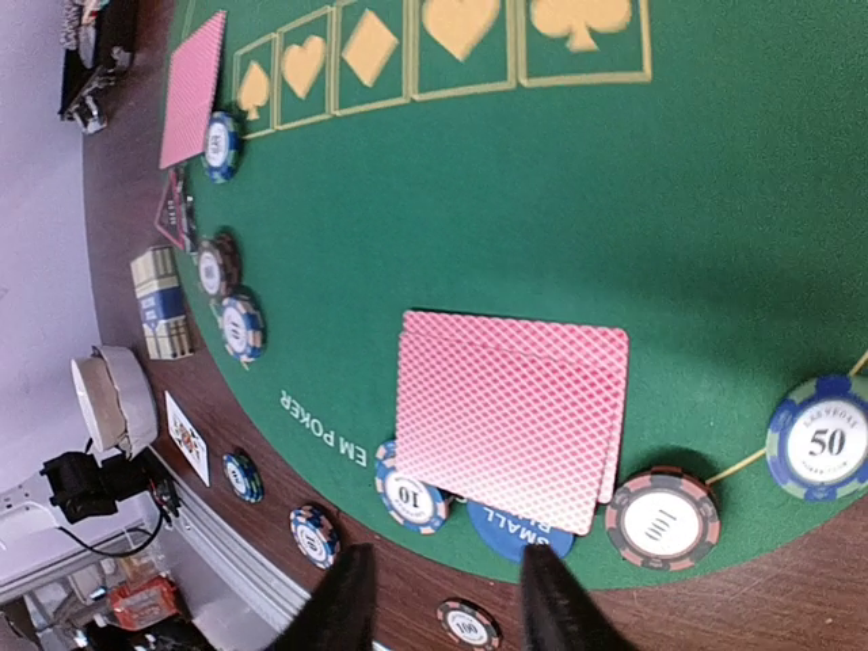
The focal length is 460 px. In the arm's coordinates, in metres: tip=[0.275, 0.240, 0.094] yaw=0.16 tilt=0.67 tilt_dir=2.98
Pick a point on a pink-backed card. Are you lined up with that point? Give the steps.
Pink-backed card: pixel (601, 349)
Spot straight below the gripper: (578, 442)
Gap right in the image ≈ 0.005 m
Gap up in the image ≈ 0.034 m
Image right, in the arm's axes = (cos(yaw), sin(yaw)) = (cos(0.16), sin(0.16)) = (0.987, 0.159)
Image up, in the arm's axes = (-sin(yaw), cos(yaw)) = (-0.159, 0.987)
Move = gap right · image right + gap up · image up = 0.005 · (0.987, 0.159) + 0.034 · (-0.159, 0.987) = (0.000, 0.034) m
Target = tip + move = (0.275, 0.240) + (0.000, 0.034) = (0.275, 0.274) m
Length of the move = √(0.000² + 0.034²) = 0.034 m
Lined up (within 0.02 m)? 0.034 ≥ 0.02, so no
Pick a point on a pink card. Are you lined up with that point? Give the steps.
Pink card: pixel (194, 68)
Spot straight below the gripper: (578, 442)
Gap right in the image ≈ -0.252 m
Gap up in the image ≈ 0.192 m
Image right, in the arm's axes = (cos(yaw), sin(yaw)) = (cos(0.16), sin(0.16)) = (0.987, 0.159)
Image up, in the arm's axes = (-sin(yaw), cos(yaw)) = (-0.159, 0.987)
Move = gap right · image right + gap up · image up = -0.252 · (0.987, 0.159) + 0.192 · (-0.159, 0.987) = (-0.279, 0.149) m
Target = tip + move = (0.275, 0.240) + (-0.279, 0.149) = (-0.004, 0.389) m
Length of the move = √((-0.279)² + 0.149²) = 0.316 m
Lined up (within 0.02 m)? 0.316 ≥ 0.02, so no
